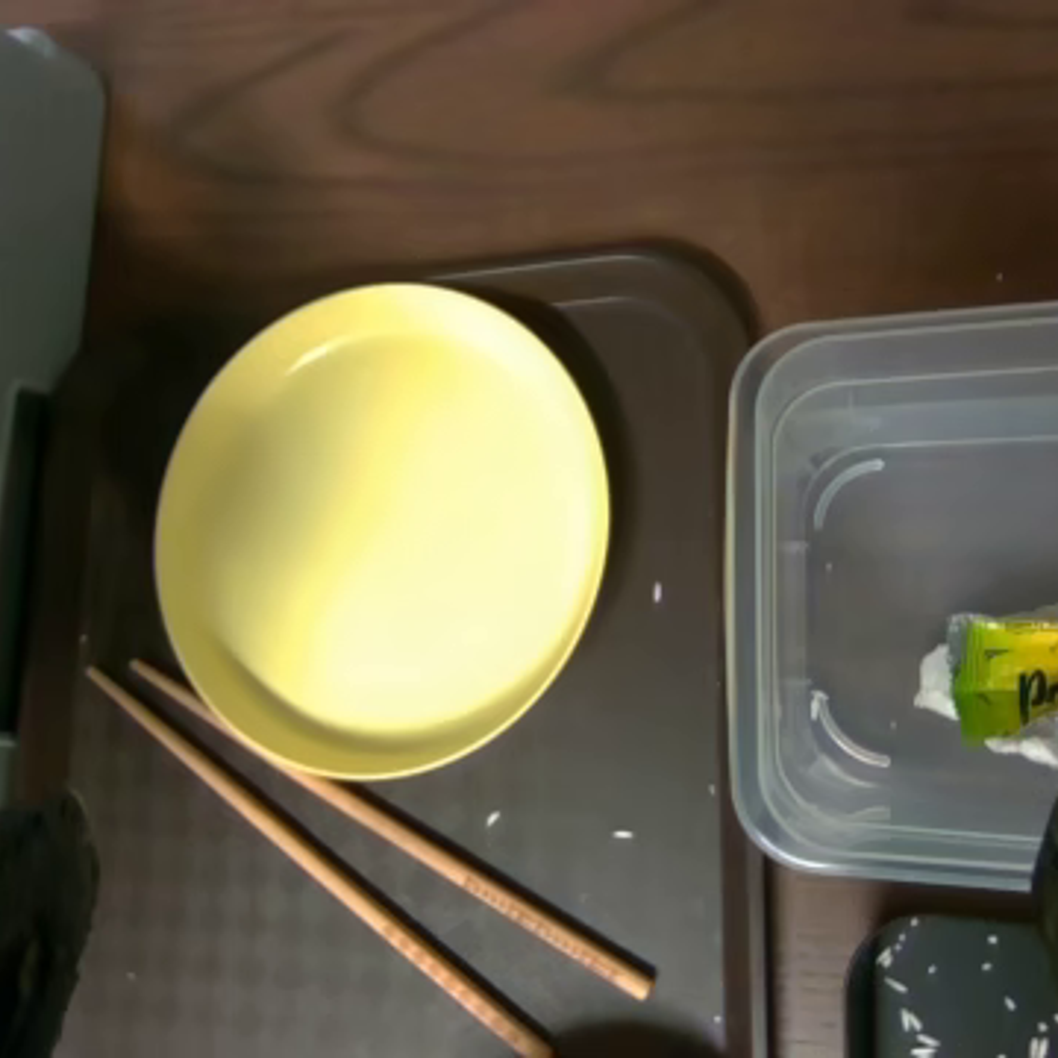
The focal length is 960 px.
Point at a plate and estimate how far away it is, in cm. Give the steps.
Location: (380, 509)
Edge pixels: (382, 286), (382, 777)
Size in pixels = 777 − 286 = 491 px
Real size ≈ 18.7 cm
Depth = focal length × real size / size in pixels = 960 × 18.7 / 491 = 36.6 cm
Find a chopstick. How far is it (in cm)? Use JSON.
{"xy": [342, 883], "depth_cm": 35.5}
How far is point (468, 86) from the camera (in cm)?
40.0
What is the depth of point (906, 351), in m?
0.237
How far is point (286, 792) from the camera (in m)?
0.370
